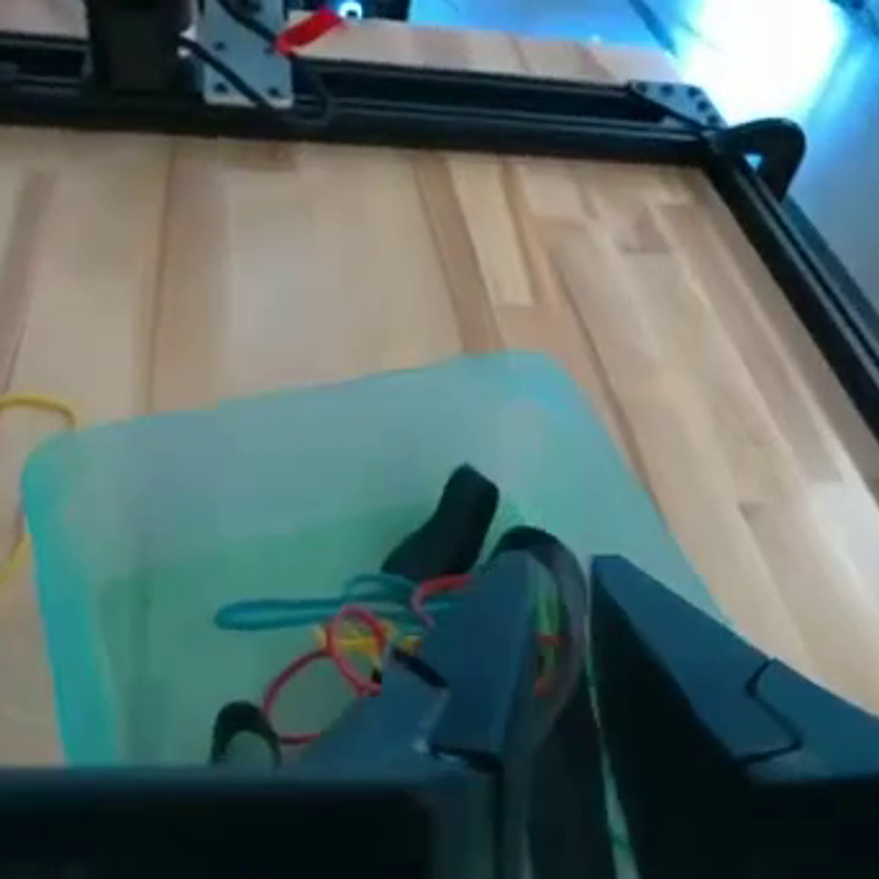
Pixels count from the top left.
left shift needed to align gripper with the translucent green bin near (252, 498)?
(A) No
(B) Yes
B
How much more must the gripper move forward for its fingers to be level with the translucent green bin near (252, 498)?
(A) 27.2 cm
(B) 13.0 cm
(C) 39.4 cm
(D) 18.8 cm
D
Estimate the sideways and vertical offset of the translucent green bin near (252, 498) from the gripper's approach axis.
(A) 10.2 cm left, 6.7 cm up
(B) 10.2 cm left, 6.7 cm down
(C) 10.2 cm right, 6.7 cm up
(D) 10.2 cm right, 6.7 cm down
B
